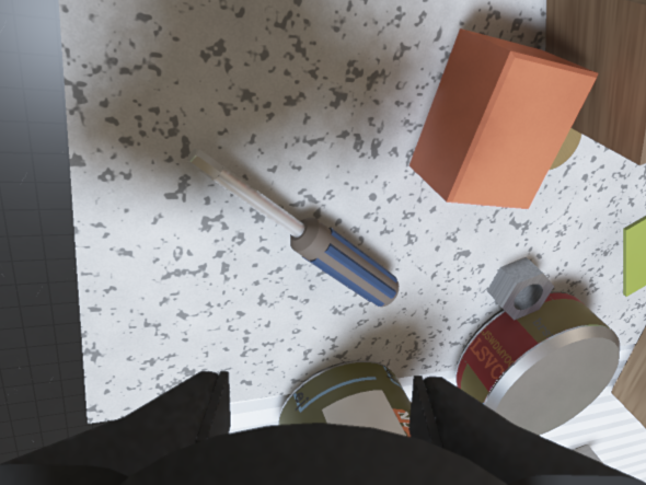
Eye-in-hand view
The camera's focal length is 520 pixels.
1. Determine whether the cube @ column 623, row 57 is positioned farther from the camera than the nut @ column 514, row 283.
No
2. How far does the camera sit from the can @ column 540, row 362?
24.9 cm
3. The spot at pixel column 543, row 304 vs the spot at pixel column 177, row 102: is the first one farther from the camera?
Yes
4. Say the depth of the block @ column 497, row 120.
16.4 cm
5. Which is nearest the camera out of the spot at pixel column 290, row 322 and the spot at pixel column 591, row 122?
The spot at pixel column 591, row 122
